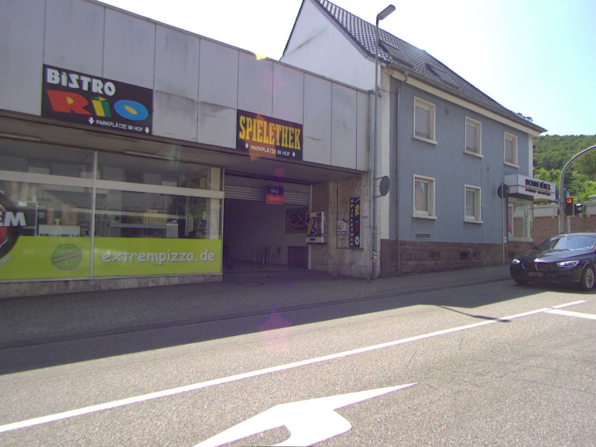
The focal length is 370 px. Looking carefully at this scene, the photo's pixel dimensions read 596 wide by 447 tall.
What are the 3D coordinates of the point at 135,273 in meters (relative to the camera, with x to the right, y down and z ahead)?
(-4.07, 1.21, 9.00)

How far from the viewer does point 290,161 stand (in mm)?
10645

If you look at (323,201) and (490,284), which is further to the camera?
(323,201)

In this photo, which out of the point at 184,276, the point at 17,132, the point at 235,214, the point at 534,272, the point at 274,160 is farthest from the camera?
the point at 235,214

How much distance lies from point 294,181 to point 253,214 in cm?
521

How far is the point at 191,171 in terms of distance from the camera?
11616mm

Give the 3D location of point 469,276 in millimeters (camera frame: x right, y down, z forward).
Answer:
(5463, 1626, 11912)

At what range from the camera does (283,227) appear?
1590cm

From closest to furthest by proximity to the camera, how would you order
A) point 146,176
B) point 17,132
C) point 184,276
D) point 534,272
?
point 17,132 < point 184,276 < point 534,272 < point 146,176

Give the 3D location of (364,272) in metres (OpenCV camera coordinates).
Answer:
(2.10, 1.50, 11.84)

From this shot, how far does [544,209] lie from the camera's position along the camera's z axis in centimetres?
4290

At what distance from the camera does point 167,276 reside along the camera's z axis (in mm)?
9483

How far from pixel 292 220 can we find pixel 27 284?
31.4ft

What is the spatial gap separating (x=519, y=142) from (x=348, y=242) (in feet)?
39.3

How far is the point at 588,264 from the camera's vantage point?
34.7 feet

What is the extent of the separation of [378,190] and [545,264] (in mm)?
5172

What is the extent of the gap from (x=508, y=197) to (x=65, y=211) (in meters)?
18.2

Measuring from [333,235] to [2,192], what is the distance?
9.30 metres

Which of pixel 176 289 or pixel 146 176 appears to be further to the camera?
pixel 146 176

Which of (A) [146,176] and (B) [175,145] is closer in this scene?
(B) [175,145]

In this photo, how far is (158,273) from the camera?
9.32 metres

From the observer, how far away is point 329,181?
12808mm

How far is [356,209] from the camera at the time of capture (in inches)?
472
